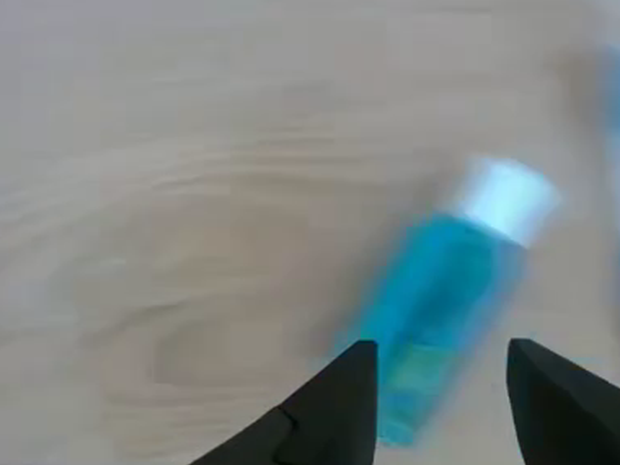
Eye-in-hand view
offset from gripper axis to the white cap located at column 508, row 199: 2.8 cm right, 1.6 cm up
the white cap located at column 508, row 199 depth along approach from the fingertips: 7.2 cm
